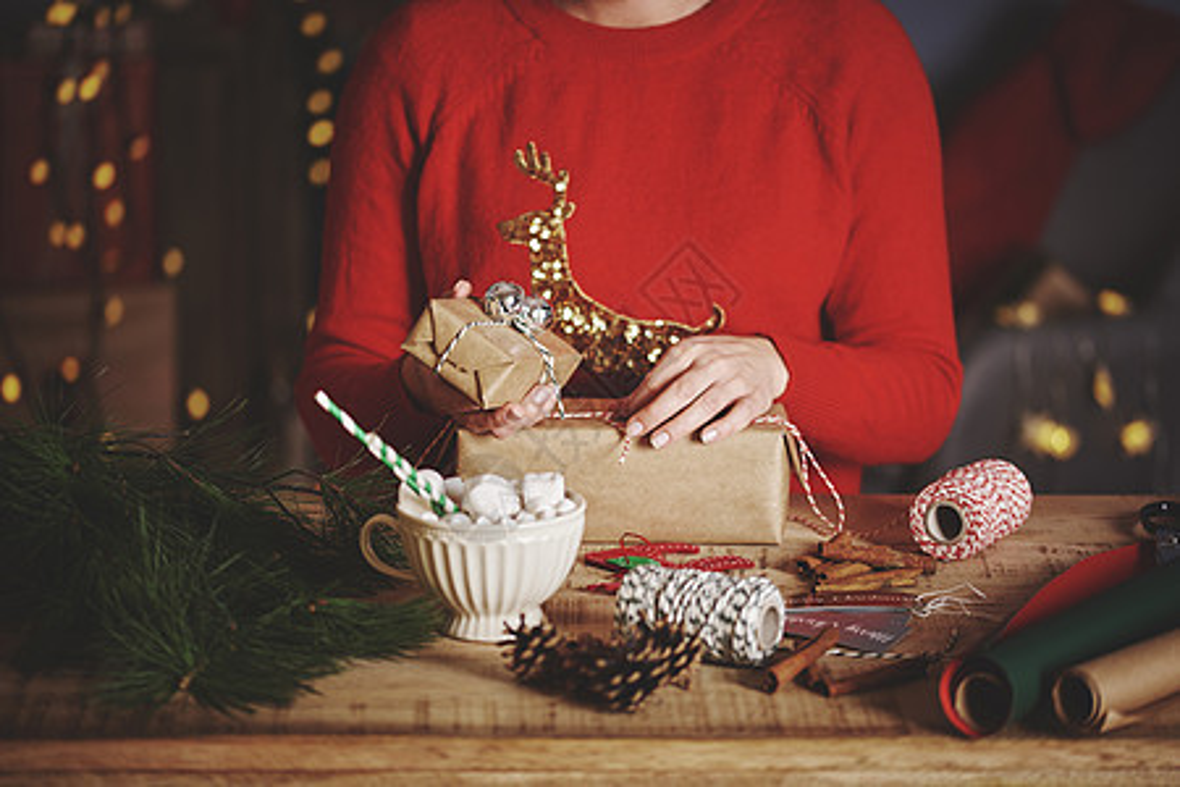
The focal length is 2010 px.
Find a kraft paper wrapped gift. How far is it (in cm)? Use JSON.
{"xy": [651, 476], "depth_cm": 137.3}
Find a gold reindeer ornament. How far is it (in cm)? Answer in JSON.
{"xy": [567, 295], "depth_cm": 146.2}
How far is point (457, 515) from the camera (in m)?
1.19
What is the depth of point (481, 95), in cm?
168.5
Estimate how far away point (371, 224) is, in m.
1.68
